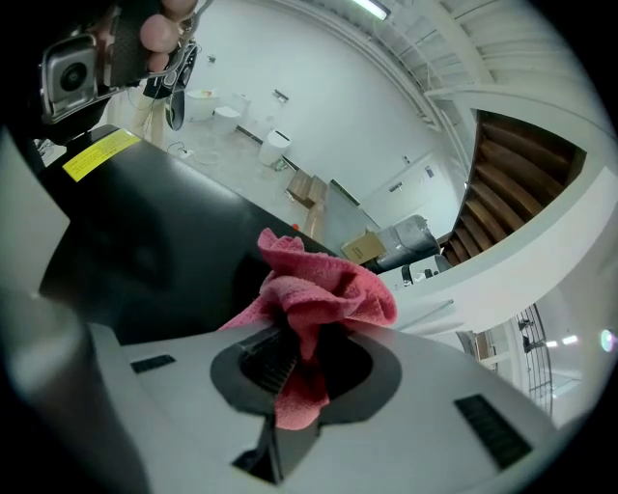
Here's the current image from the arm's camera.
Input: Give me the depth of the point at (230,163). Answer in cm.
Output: Looks like 189.1 cm.
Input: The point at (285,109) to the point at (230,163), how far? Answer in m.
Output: That's roughly 1.493 m.
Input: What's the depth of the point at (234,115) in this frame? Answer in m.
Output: 1.924 m.
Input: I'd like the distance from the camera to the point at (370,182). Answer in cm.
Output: Estimated at 293.0 cm.
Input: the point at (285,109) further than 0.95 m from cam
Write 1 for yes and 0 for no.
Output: 1
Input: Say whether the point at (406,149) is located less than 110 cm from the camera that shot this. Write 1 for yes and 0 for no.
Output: 0
